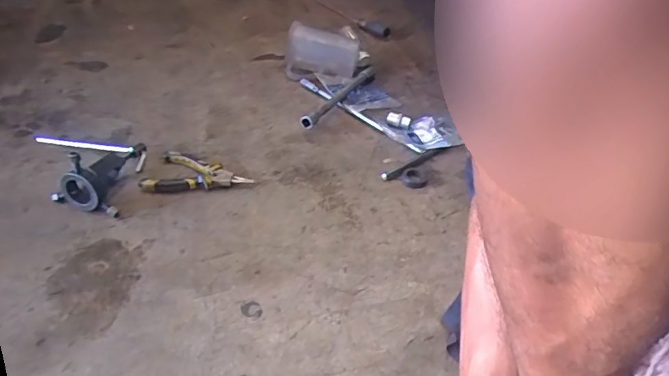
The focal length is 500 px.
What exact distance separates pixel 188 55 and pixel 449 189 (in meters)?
0.708

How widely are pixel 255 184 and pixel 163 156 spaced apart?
0.163 m

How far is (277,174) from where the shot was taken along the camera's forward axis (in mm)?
750

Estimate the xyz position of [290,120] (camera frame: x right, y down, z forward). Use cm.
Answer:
(-7.7, -11.8, 87.9)

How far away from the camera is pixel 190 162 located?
747 millimetres

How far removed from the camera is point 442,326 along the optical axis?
0.541 meters

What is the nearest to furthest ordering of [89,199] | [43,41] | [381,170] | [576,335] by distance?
[576,335] < [89,199] < [381,170] < [43,41]

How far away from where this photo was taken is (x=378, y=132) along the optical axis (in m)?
0.857

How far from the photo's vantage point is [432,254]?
2.057 feet

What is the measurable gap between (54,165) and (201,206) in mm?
245

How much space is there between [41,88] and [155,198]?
44.9 cm

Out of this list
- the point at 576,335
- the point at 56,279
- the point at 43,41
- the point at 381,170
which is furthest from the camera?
the point at 43,41

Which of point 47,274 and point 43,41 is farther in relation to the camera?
point 43,41

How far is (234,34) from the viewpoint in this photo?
1276mm

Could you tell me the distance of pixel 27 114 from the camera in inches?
34.49

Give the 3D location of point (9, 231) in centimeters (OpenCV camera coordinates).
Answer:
(-40.8, 5.5, 63.1)

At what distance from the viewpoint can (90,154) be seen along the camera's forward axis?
30.84 inches

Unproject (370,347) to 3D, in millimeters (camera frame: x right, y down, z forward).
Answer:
(37, 164, 517)

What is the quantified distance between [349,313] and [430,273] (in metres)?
0.118

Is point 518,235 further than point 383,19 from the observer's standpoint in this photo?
No

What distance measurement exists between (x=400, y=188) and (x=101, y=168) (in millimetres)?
424

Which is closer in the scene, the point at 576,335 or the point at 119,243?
the point at 576,335

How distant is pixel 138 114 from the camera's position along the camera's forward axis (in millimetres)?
902
